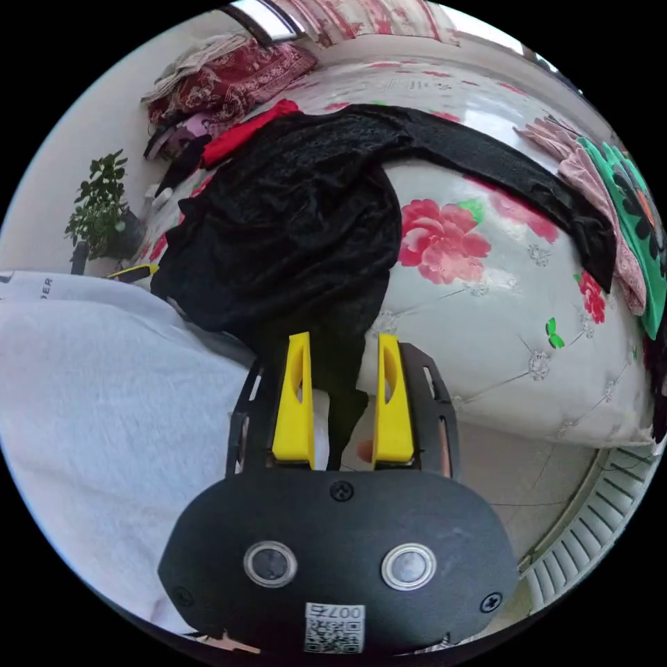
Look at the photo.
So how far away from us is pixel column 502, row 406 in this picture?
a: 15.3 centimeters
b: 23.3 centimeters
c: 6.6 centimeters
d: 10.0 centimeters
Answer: a
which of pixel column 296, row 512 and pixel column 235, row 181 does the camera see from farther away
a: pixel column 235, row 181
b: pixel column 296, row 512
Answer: a
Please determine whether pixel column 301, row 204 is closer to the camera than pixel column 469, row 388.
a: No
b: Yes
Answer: a
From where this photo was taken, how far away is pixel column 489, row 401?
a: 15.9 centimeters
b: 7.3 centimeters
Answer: a
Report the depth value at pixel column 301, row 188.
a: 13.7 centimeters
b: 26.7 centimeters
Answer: b
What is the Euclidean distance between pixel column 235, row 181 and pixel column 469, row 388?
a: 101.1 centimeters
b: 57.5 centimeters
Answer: b
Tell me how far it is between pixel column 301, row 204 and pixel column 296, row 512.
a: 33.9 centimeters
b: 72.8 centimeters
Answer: a
